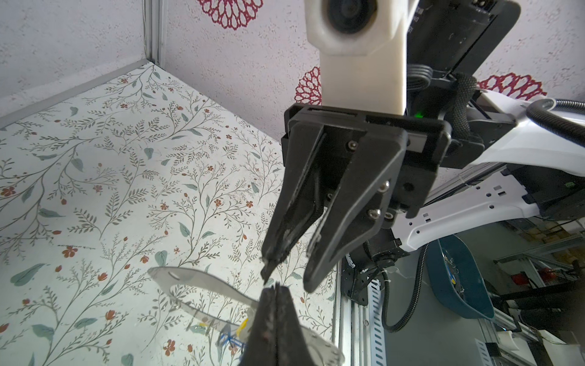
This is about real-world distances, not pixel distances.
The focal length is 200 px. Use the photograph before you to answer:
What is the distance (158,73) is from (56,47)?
0.216 metres

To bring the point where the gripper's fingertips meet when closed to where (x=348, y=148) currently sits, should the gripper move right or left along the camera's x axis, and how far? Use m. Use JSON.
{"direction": "right", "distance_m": 0.046}

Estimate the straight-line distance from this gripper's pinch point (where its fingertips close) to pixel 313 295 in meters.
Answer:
0.397

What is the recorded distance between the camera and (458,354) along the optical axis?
523 millimetres

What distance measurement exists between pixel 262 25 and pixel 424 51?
20.54 inches

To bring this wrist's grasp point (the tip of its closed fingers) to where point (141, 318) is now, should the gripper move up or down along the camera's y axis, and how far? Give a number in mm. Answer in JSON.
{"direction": "down", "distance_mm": 140}

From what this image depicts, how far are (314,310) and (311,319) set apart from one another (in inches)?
0.75

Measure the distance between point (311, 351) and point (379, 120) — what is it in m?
0.257

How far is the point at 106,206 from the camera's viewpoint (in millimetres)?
365

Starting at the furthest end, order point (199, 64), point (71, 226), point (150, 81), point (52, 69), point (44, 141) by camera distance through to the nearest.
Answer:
point (199, 64), point (150, 81), point (52, 69), point (44, 141), point (71, 226)

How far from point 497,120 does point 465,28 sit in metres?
0.120

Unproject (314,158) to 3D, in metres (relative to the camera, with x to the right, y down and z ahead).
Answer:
(0.024, -0.013, 0.124)

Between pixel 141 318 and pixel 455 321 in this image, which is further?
pixel 455 321

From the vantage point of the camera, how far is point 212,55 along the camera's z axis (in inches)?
24.78

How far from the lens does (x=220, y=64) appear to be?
2.094 ft

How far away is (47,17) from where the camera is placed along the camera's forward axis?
15.26 inches

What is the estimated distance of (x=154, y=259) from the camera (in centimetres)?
35.2

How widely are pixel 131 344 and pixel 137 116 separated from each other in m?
0.435

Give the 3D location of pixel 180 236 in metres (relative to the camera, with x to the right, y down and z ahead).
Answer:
(-0.178, 0.098, 0.389)

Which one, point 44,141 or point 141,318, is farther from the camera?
point 44,141

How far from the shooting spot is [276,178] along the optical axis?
582 millimetres

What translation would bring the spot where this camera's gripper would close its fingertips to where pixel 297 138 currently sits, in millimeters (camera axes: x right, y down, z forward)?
(15, -76, 34)

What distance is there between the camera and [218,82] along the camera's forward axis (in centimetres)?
67.8

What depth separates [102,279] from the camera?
1.015 ft

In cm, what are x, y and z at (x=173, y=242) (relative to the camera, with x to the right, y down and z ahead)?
(-18.6, 10.5, 37.9)

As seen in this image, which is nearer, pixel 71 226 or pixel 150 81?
pixel 71 226

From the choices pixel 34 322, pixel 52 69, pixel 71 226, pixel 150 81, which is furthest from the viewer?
pixel 150 81
